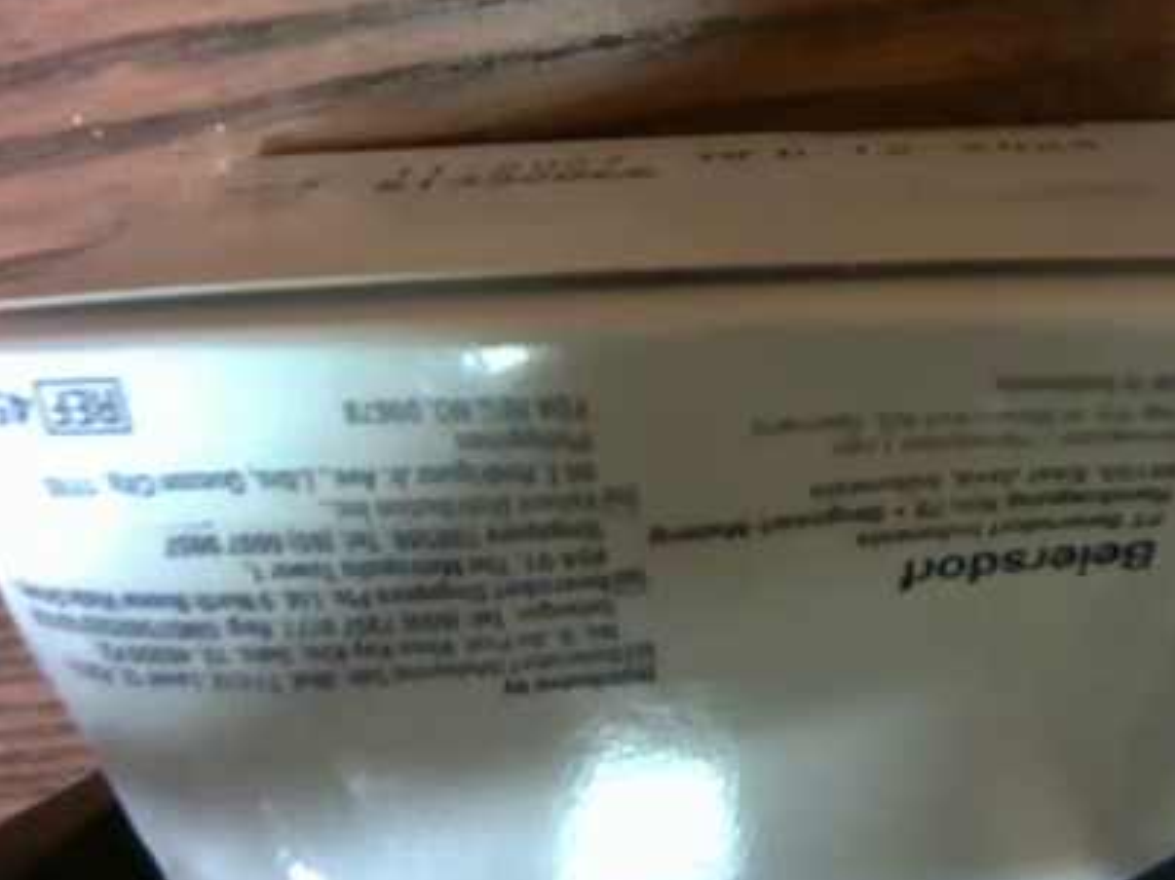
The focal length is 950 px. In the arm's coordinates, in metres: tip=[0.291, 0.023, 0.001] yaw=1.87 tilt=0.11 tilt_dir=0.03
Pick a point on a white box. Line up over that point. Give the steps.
White box: at (697, 530)
Spot straight below the gripper: (733, 664)
Offset right in the picture ≈ -0.001 m
Offset up in the picture ≈ 0.047 m
Picture right, in the arm's axes = (cos(yaw), sin(yaw)) = (cos(1.87), sin(1.87)) = (-0.295, 0.956)
Picture up, in the arm's axes = (-sin(yaw), cos(yaw)) = (-0.956, -0.295)
Move = offset right × picture right + offset up × picture up = -0.001 × (-0.295, 0.956) + 0.047 × (-0.956, -0.295) = (-0.045, -0.015) m
New position = tip + move = (0.291, 0.023) + (-0.045, -0.015) = (0.246, 0.008) m
Distance to move = √((-0.045)² + (-0.015)²) = 0.047 m
Lined up before the move (within 0.02 m)? 0.047 ≥ 0.02, so no
